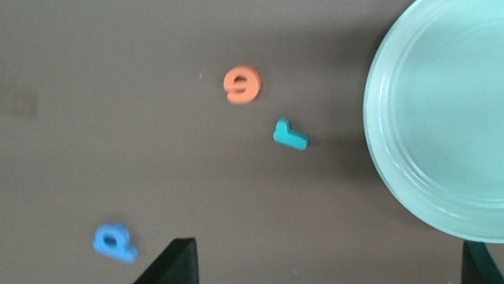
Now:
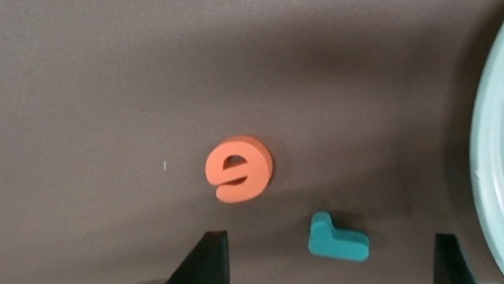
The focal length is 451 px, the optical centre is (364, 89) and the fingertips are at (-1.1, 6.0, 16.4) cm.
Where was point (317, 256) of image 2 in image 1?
[277, 142]
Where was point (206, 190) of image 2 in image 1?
[222, 92]
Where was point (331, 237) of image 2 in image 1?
[286, 132]
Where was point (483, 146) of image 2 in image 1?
[373, 96]
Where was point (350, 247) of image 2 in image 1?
[296, 140]
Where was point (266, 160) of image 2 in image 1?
[258, 82]
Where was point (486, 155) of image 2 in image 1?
[375, 101]
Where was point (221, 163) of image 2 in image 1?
[232, 79]
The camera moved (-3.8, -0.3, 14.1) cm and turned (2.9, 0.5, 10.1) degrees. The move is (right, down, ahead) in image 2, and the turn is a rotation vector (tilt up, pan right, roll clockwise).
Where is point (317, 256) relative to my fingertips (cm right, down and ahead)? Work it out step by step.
Same point in image 1: (277, 142)
Lens distortion: small
Without the rotation = (277, 142) rotated by (-2.9, -0.5, -10.1) degrees = (285, 180)
Parallax in y = 180 - 256 = -76 px
Pixels from centre = 180 - 89 = 91 px
Depth = (focal length × move down - pixels from centre × move ahead) / parallax = (451 × (-0.3) - 91 × 14.1) / (-76) = (-135.3 - 1283.1) / (-76) = -1418.4 / (-76) = 18.7 cm
Right of the camera = (x - centre x) × depth / focal length = (317 - 364) × 18.7 / 451 = -1.9 cm
Down from the camera = (y - centre y) × depth / focal length = (256 - 89) × 18.7 / 451 = 6.9 cm
Offset = (right, down, depth) - fingertips = (-1.9, 6.9, 18.7) - (-1.1, 6.0, 16.4) = (-0.8, 0.9, 2.3) cm
Between the fingers? no
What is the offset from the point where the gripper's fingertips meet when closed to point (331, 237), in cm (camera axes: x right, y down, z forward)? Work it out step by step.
Same point in image 1: (286, 132)
Lens distortion: small
Without the rotation = (286, 132) rotated by (-2.9, -0.5, -10.1) degrees = (292, 169)
Parallax in y = 169 - 237 = -68 px
Pixels from centre = 169 - 89 = 80 px
Depth = (focal length × move down - pixels from centre × move ahead) / parallax = (451 × (-0.3) - 80 × 14.1) / (-68) = (-135.3 - 1128) / (-68) = -1263.3 / (-68) = 18.6 cm
Right of the camera = (x - centre x) × depth / focal length = (331 - 364) × 18.6 / 451 = -1.4 cm
Down from the camera = (y - centre y) × depth / focal length = (237 - 89) × 18.6 / 451 = 6.1 cm
Offset = (right, down, depth) - fingertips = (-1.4, 6.1, 18.6) - (-1.1, 6.0, 16.4) = (-0.3, 0.1, 2.2) cm
Between the fingers? no
